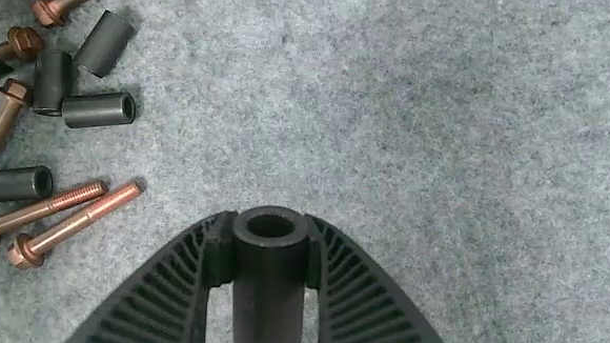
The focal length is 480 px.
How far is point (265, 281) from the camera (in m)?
0.121
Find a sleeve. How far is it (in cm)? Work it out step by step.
Position in the image: (267, 298)
Edges: (234, 284), (306, 284)
Span in the image = 306 - 234 = 72 px
Real span ~ 1.9 cm
Depth = focal length * real span / span in the image = 480 * 1.9 / 72 = 12.7 cm
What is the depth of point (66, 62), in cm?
26.4
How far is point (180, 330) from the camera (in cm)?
8.9
